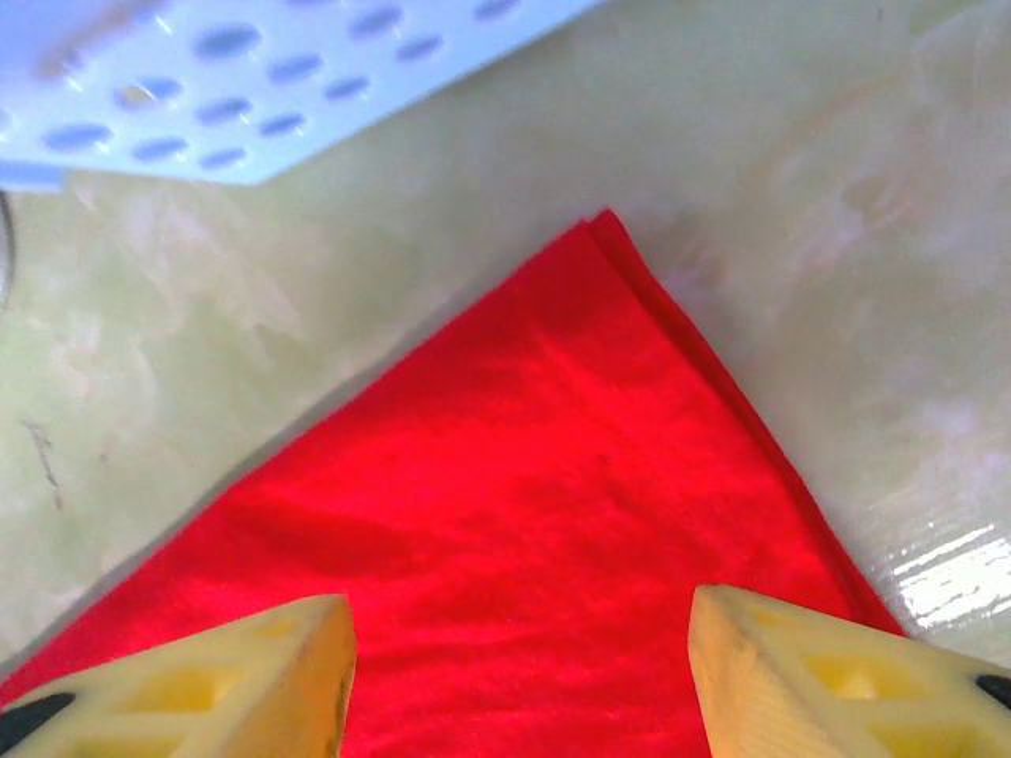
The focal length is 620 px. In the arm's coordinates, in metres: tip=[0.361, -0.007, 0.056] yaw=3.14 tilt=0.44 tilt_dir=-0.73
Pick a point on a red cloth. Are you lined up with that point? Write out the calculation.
Red cloth: at (522, 506)
Going straight down, the gripper lands at: (584, 520)
Offset right in the image ≈ -0.014 m
Offset up in the image ≈ 0.002 m
Image right, in the arm's axes = (cos(yaw), sin(yaw)) = (cos(3.14), sin(3.14)) = (-1.000, 0.002)
Image up, in the arm's axes = (-sin(yaw), cos(yaw)) = (-0.002, -1.000)
Move = offset right * image right + offset up * image up = -0.014 * (-1.000, 0.002) + 0.002 * (-0.002, -1.000) = (0.014, -0.002) m
New position = tip + move = (0.361, -0.007) + (0.014, -0.002) = (0.375, -0.009) m
Length of the move = sqrt(0.014^2 + (-0.002)^2) = 0.014 m
Lined up (within 0.02 m)? 0.014 < 0.02, so yes
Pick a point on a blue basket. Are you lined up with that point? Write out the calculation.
Blue basket: at (212, 90)
Going straight down, the gripper lands at: (584, 520)
Offset right in the image ≈ -0.042 m
Offset up in the image ≈ 0.079 m
Image right, in the arm's axes = (cos(yaw), sin(yaw)) = (cos(3.14), sin(3.14)) = (-1.000, 0.002)
Image up, in the arm's axes = (-sin(yaw), cos(yaw)) = (-0.002, -1.000)
Move = offset right * image right + offset up * image up = -0.042 * (-1.000, 0.002) + 0.079 * (-0.002, -1.000) = (0.042, -0.079) m
New position = tip + move = (0.361, -0.007) + (0.042, -0.079) = (0.403, -0.086) m
Length of the move = sqrt(0.042^2 + (-0.079)^2) = 0.089 m
Lined up (within 0.02 m)? 0.089 >= 0.02, so no
